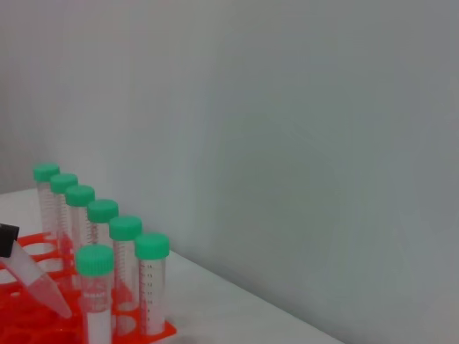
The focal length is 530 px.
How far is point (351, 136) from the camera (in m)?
0.416
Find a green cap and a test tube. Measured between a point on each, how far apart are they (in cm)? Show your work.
Green cap: at (94, 259), depth ≈ 31.4 cm
Test tube: at (151, 245), depth ≈ 33.7 cm
Gap across the image ≈ 2.8 cm
Depth gap = 33.7 - 31.4 = 2.3 cm
Distance = √(gap across the image² + depth gap²) = √(2.8² + 2.3²) = 3.6 cm
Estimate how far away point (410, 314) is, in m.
0.425
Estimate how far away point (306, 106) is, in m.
0.438
